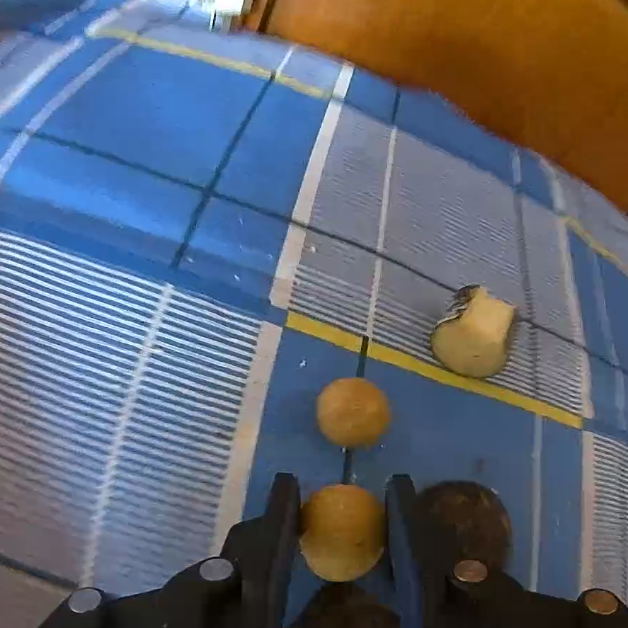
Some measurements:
Input: Exceeds 4 cm in width: the small tan round fruit located at 352,410? True or false?
Output: False.
Input: Estimate how far the blue checked cloth located at 121,257 lies from the small tan round fruit located at 352,410 in the physical scene. (in cm) Just the number.
Output: 10.0
Input: How far off is the blue checked cloth located at 121,257 from whoever took this picture (cm)? Just the number.
Output: 14.2
